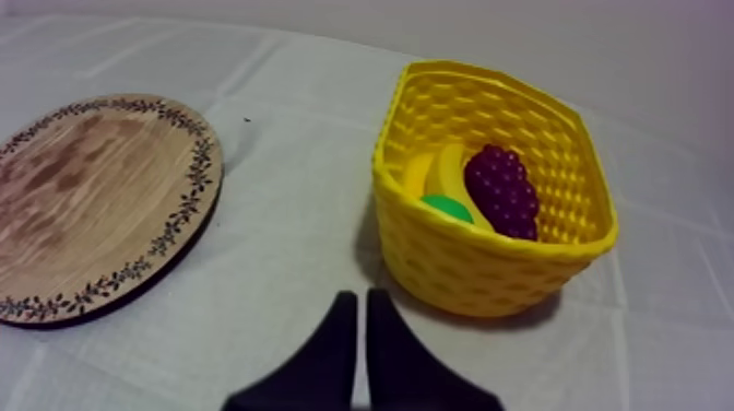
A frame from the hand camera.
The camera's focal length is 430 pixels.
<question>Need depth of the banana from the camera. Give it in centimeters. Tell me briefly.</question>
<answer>The depth of the banana is 37.7 cm.</answer>
